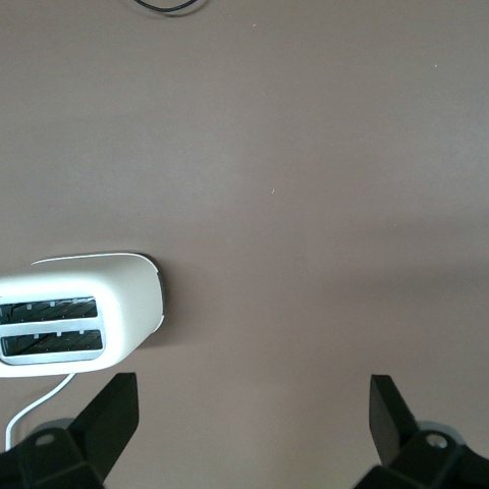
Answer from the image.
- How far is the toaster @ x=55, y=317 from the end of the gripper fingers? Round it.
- 44 centimeters from the fingertips.
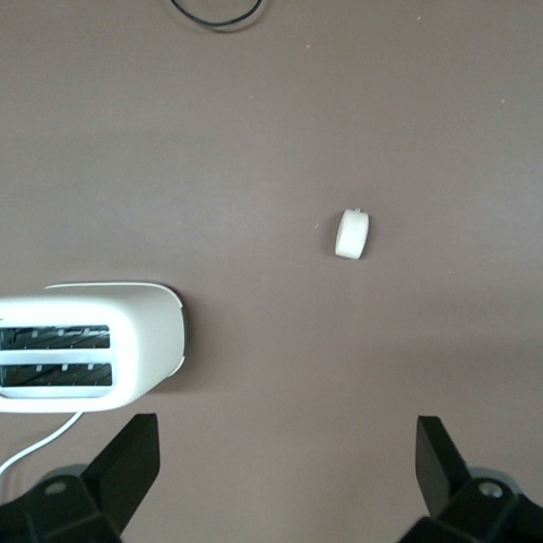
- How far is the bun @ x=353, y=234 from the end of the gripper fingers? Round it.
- 43 centimeters from the fingertips.
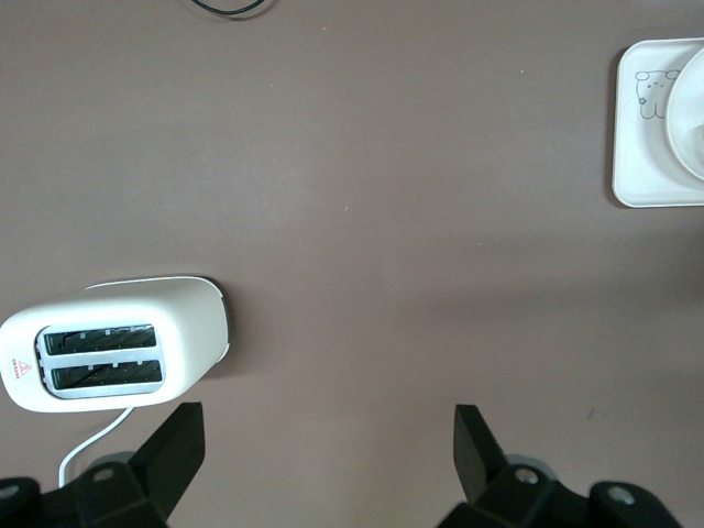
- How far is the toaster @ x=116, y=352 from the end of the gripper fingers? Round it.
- 43 centimeters from the fingertips.
